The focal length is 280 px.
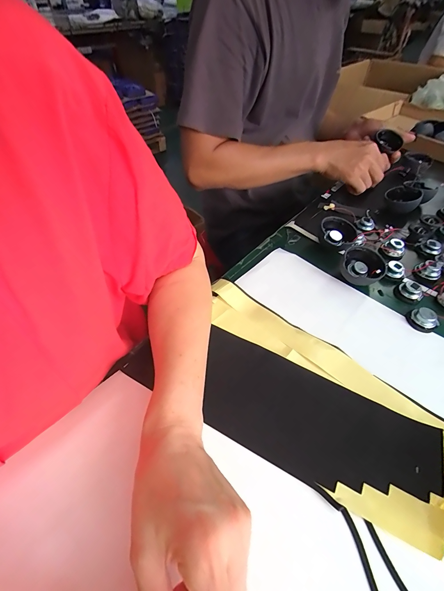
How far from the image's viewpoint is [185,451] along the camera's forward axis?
21.3 centimetres

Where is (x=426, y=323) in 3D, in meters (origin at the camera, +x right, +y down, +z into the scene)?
(0.269, 0.036, 0.372)

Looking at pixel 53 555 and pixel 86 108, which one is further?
pixel 53 555

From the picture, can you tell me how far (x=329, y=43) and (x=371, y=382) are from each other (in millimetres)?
713

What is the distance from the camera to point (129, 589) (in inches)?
8.13

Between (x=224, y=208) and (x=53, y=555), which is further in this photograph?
(x=224, y=208)

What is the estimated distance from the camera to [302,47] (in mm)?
543

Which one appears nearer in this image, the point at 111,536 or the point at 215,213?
the point at 111,536

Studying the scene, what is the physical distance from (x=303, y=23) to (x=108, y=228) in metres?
0.582

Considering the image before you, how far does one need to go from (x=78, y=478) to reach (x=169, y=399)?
0.110 meters

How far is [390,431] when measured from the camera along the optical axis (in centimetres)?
28.3

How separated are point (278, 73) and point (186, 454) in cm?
65.0

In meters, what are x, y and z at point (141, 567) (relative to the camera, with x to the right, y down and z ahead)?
(-0.050, 0.168, 0.174)

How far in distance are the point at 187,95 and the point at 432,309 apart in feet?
1.678

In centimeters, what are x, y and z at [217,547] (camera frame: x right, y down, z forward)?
(-0.2, 14.1, 15.8)

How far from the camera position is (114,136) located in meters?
0.201

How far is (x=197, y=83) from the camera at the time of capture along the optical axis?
0.469 metres

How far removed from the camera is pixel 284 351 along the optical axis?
34.1 centimetres

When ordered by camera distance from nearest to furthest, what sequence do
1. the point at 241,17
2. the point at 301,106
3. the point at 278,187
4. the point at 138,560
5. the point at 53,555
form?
the point at 138,560
the point at 53,555
the point at 241,17
the point at 301,106
the point at 278,187

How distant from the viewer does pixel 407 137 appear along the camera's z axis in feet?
2.147

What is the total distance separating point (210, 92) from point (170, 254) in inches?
14.14

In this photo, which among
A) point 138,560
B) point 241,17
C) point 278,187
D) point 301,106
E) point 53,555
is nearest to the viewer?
point 138,560

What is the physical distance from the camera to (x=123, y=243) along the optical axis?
255 millimetres
